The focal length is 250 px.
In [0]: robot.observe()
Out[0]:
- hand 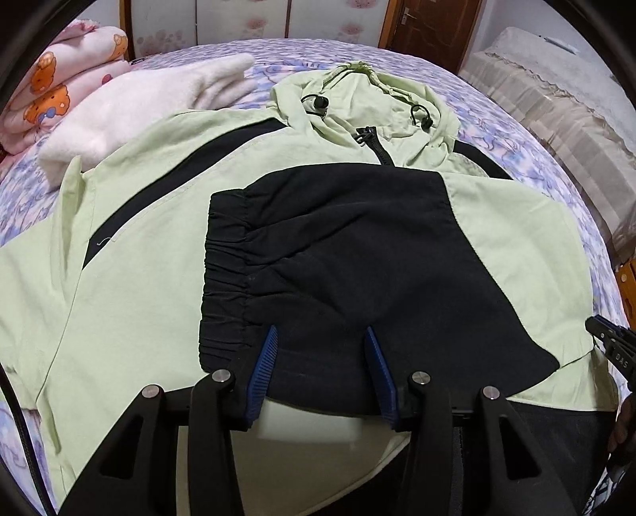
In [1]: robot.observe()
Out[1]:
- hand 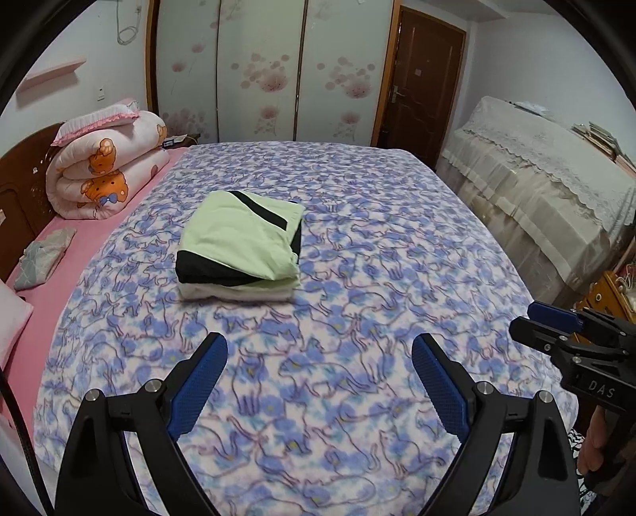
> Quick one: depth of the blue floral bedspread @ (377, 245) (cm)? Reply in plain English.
Looking through the camera, the blue floral bedspread @ (377, 245) is about 69.4 centimetres away.
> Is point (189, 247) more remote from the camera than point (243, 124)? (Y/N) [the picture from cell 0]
N
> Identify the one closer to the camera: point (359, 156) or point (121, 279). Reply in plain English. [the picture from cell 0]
Looking at point (359, 156) and point (121, 279), what sits nearer the lens is point (121, 279).
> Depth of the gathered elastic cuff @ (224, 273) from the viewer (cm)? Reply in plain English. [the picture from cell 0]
The z-distance from the camera to the gathered elastic cuff @ (224, 273) is 12.5 centimetres.
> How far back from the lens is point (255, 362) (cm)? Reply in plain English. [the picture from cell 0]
In camera coordinates, point (255, 362) has a depth of 8.5 centimetres.
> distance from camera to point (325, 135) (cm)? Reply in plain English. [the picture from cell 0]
Point (325, 135) sits 21.2 centimetres from the camera.
